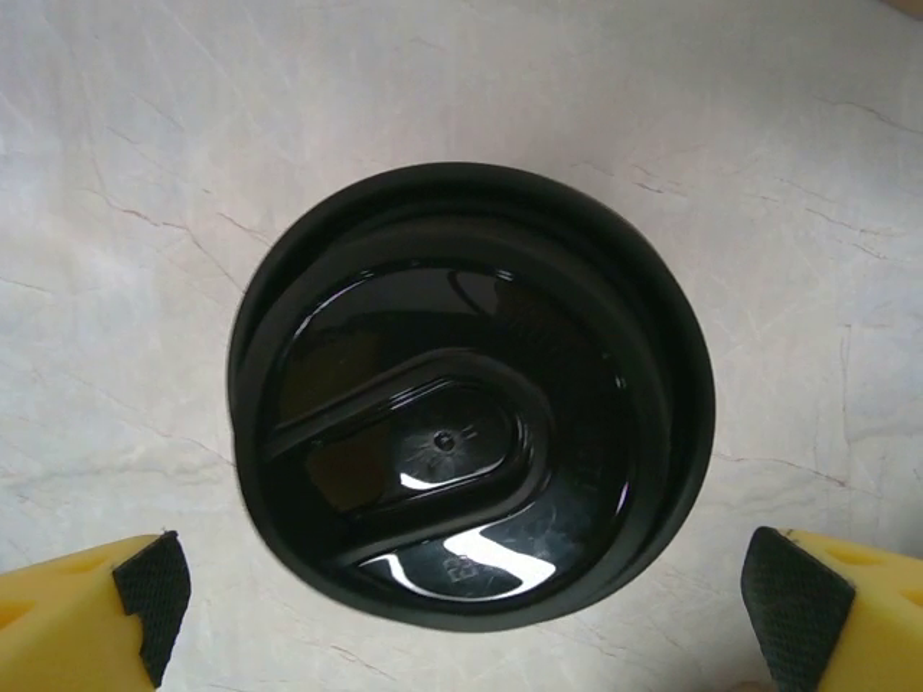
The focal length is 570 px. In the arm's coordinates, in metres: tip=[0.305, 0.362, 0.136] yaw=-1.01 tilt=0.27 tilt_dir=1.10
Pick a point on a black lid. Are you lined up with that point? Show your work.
Black lid: at (459, 382)
Where the gripper would land: (471, 527)
Error right in the picture ≈ -0.002 m
Error up in the picture ≈ 0.027 m
Picture right, in the arm's axes = (cos(yaw), sin(yaw)) = (cos(-1.01), sin(-1.01)) = (0.532, -0.847)
Picture up, in the arm's axes = (-sin(yaw), cos(yaw)) = (0.847, 0.532)
Move = error right · picture right + error up · picture up = -0.002 · (0.532, -0.847) + 0.027 · (0.847, 0.532) = (0.022, 0.016) m
New position = tip + move = (0.305, 0.362) + (0.022, 0.016) = (0.327, 0.378) m
Distance to move = √(0.022² + 0.016²) = 0.027 m
Lined up (within 0.02 m)? 0.027 ≥ 0.02, so no
